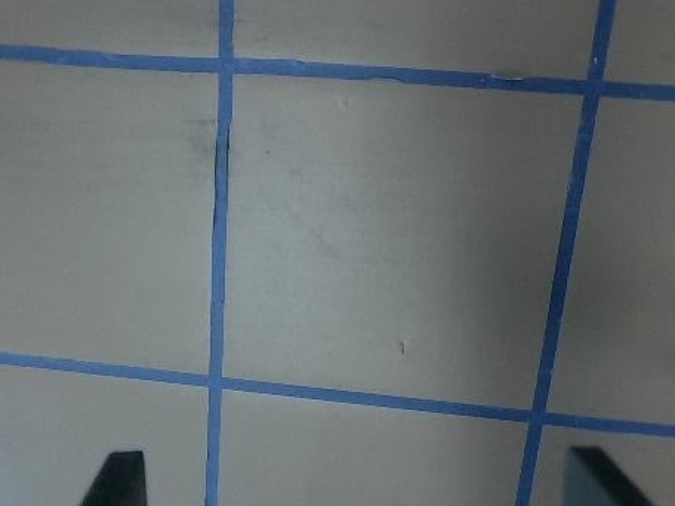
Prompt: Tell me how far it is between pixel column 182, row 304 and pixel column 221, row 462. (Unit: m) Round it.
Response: 0.13 m

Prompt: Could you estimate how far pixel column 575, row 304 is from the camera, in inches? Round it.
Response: 19 in

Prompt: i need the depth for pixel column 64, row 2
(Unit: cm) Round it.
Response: 44 cm

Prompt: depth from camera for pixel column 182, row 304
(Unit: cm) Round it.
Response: 51 cm

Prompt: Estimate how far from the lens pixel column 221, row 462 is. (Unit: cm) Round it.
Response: 55 cm

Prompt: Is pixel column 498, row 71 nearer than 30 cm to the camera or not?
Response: No

